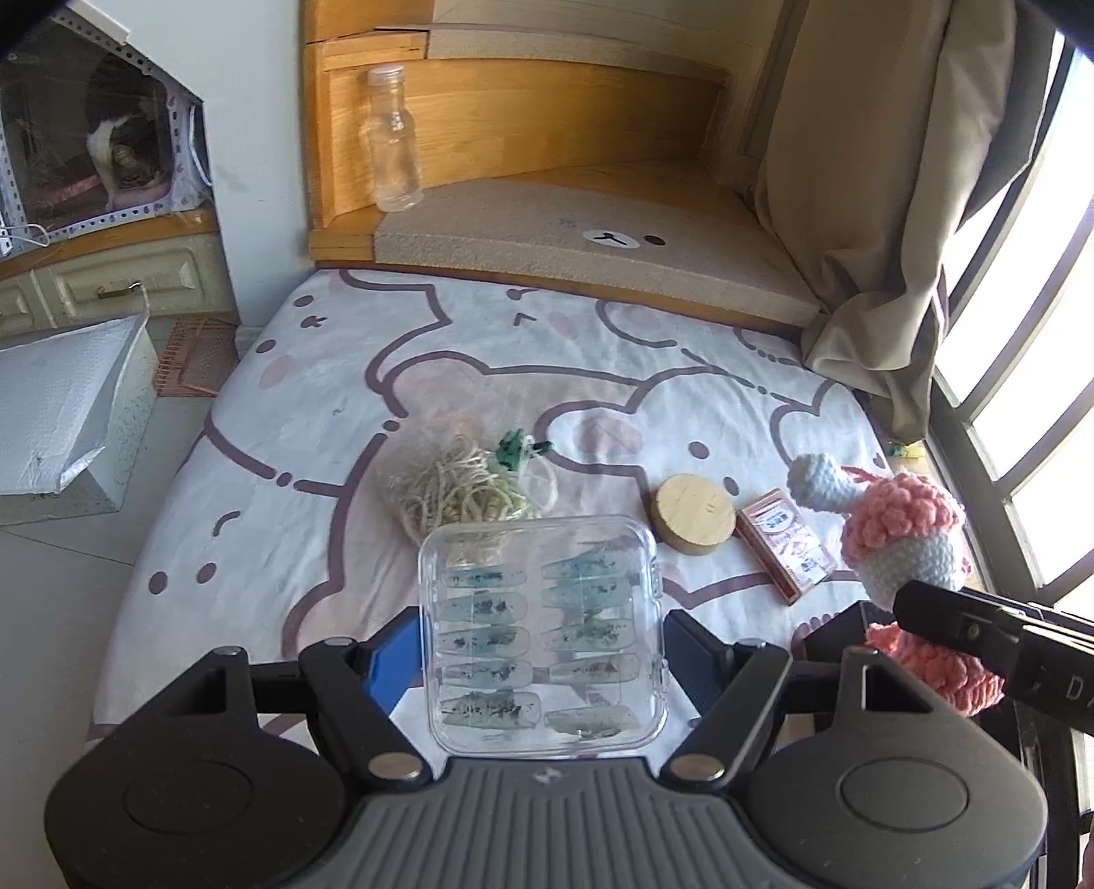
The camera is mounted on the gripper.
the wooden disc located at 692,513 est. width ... 6 cm.
